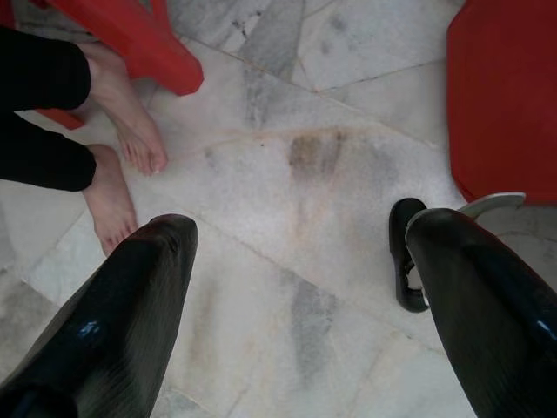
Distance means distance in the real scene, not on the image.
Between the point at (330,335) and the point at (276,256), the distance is 17.0 cm.
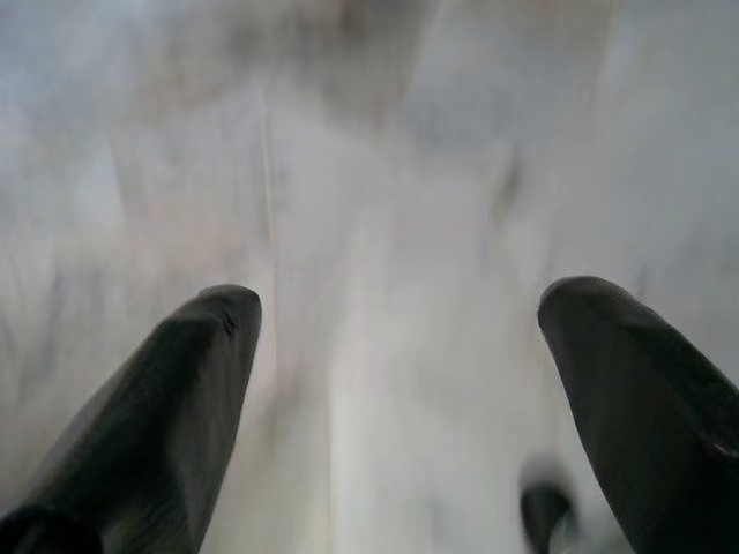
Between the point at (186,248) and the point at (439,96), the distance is 54.5 cm.
